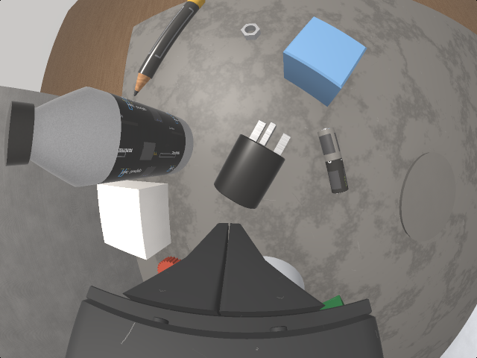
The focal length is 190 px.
If the end effector travels 7.2 cm straight along where it's pointed, does it stop short of the marker? (yes/no)
Answer:
Yes.
How far do I need to slide sideways to line up with the nut in centimeters? Reply in plain English.
Answer:
The left/right gap between the gripper fingers and the nut measures 1.1 cm to the right.
Estimate the camera's range to the charger. Use centimeters. Reply in plain English.
Answer:
The charger lies at roughly 12.1 cm from the camera.
Tell me if the tool tip is pointed at the block @ column 321, row 60 with no more than 4 cm of miss. (yes/no)
Answer:
No.
Would the hand remain short of the nut following a 8 cm forward move along its axis? (yes/no)
Answer:
Yes.
How far in front of the end effector tip, along its axis, is the battery in centimeters? Reply in plain English.
Answer:
The battery lies ahead of the gripper tips, along the gripper axis, by 5.5 cm.
How far must you still advance to be level with the bottle in centimeters? Reply in plain English.
Answer:
The bottle lies ahead of the gripper tips, along the gripper axis, by 0.8 cm.
